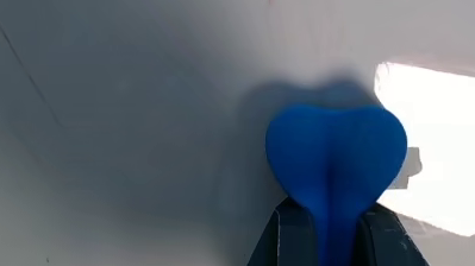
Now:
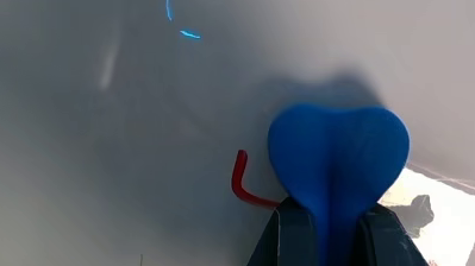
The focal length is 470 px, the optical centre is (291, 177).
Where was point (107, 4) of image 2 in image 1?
out of view
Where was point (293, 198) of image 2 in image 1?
on the gripper
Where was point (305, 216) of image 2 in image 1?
on the gripper
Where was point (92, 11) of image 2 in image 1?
out of view
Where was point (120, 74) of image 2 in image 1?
out of view
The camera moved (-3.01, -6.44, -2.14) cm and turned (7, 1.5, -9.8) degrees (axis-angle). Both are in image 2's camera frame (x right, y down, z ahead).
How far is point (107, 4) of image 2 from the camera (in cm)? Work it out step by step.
Match in image 1: out of view, so can't triangulate
Depth by eye ~ 12.5 cm
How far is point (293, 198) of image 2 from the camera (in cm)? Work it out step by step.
Match in image 1: it moves with the camera, so can't triangulate
Depth by eye ~ 11.5 cm
